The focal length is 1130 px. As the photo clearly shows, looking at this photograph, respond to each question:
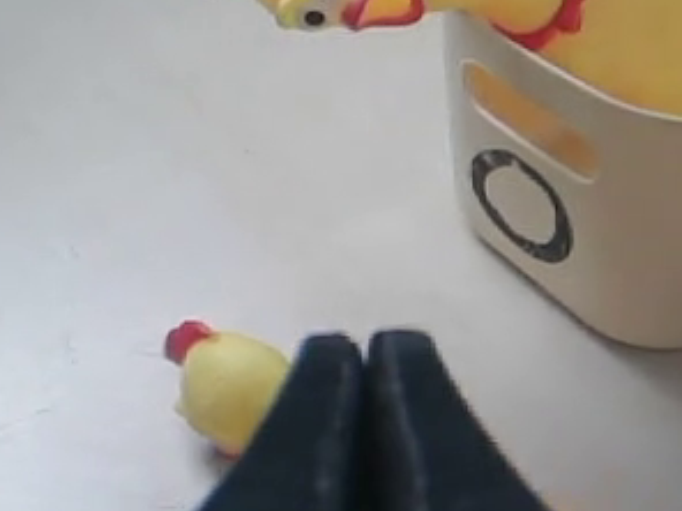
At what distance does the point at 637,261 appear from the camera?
469mm

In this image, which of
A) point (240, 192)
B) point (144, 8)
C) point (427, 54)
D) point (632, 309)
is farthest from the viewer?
point (144, 8)

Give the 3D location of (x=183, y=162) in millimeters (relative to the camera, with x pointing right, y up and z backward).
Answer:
(-87, 52, -628)

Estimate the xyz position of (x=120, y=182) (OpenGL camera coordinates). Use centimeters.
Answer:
(-12.0, 4.0, -61.9)

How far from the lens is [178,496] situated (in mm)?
483

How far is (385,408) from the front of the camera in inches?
3.91

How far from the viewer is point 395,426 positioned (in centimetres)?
9.6

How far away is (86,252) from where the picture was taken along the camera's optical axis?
58.3cm

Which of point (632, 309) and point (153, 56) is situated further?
point (153, 56)

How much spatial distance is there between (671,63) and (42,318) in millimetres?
316

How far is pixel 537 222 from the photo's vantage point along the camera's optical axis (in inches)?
19.84

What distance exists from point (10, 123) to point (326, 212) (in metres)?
0.205

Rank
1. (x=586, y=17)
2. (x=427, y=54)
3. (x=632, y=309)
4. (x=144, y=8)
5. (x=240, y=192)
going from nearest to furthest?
(x=586, y=17), (x=632, y=309), (x=240, y=192), (x=427, y=54), (x=144, y=8)

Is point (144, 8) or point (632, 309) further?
point (144, 8)

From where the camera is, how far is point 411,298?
0.548 metres

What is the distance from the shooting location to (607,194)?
449 millimetres

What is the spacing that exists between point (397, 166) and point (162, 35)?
198mm

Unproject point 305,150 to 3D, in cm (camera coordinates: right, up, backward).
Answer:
(-2.0, 5.8, -62.7)

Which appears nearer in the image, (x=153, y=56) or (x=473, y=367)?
(x=473, y=367)

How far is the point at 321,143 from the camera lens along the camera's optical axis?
63.1 centimetres

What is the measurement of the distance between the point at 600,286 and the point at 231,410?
0.166 meters

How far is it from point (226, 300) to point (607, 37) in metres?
0.219

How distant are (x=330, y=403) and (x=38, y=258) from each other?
50.7 centimetres
